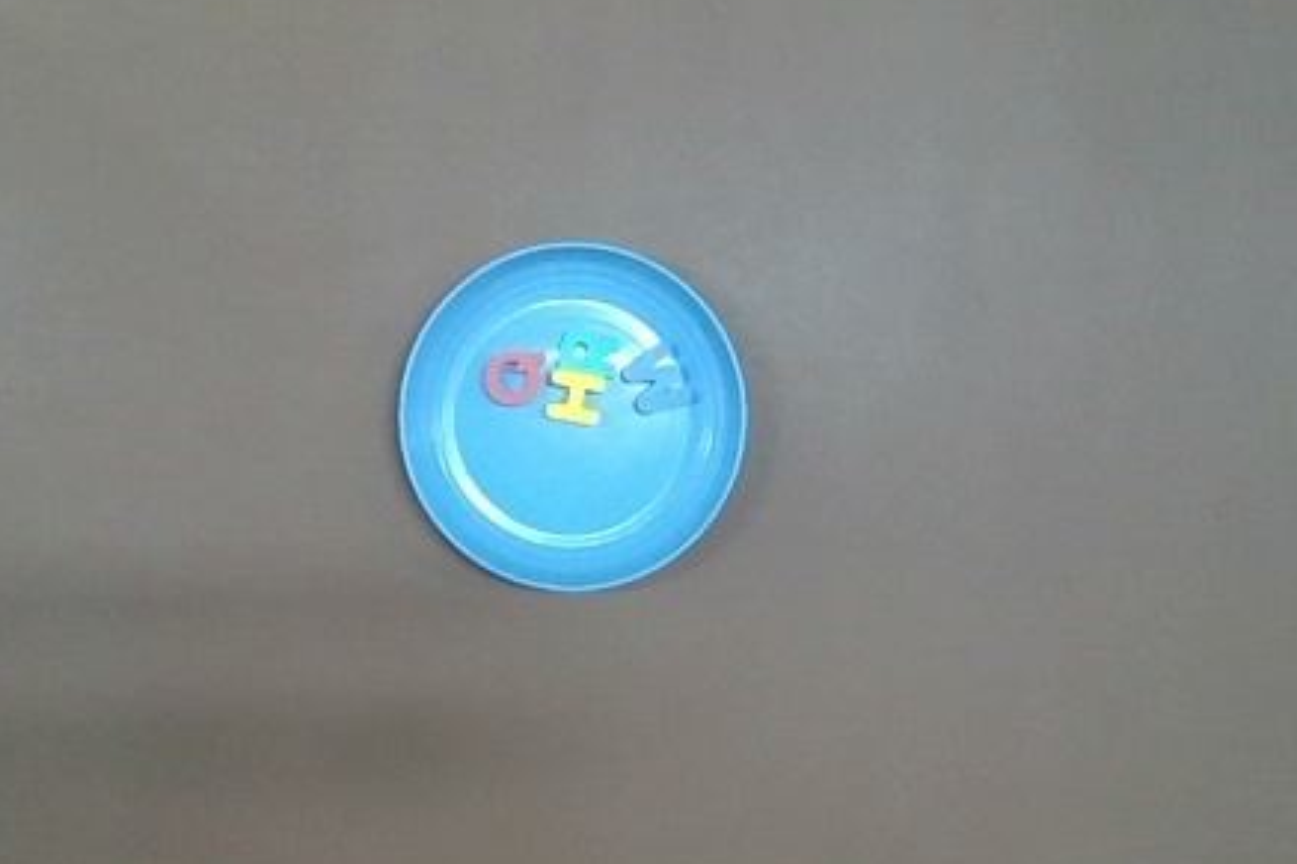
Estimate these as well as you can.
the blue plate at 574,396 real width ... 19.7 centimeters
